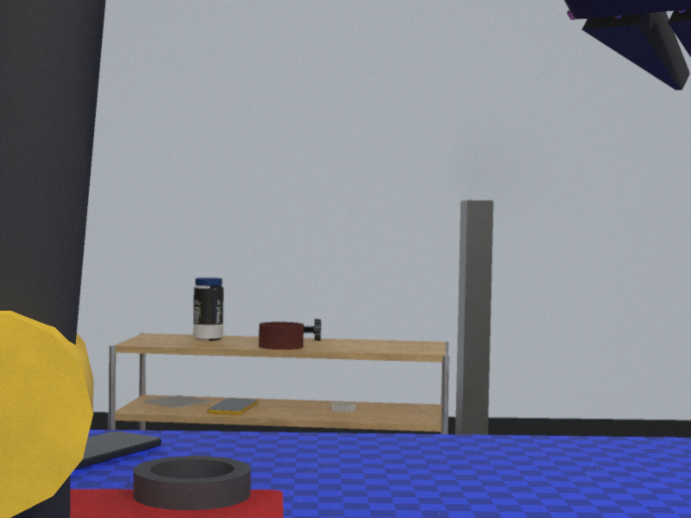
Question: How much distance separates the camera from the surface at 161,446? Tell me briefly.
Answer: About 1233 mm from the camera.

Question: Find the distance between the surface at 47,99 and the camera. Tell me briefly.
Answer: 480 mm or so.

Question: Depth estimate for the surface at 620,38, please. Tell me briefly.
Answer: Looks like 562 mm.

Question: The surface at 620,38 to the surface at 72,161, how far? Tell me briefly.
Answer: Around 273 mm.

Question: Give me the range from the camera to the surface at 45,47. Answer in a sentence.
Answer: It's 478 mm away.

